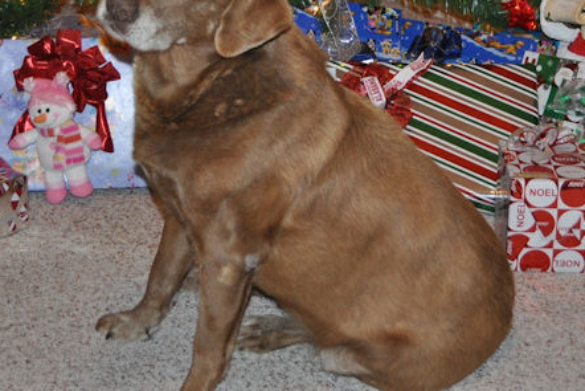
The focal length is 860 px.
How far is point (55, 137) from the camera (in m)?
2.607
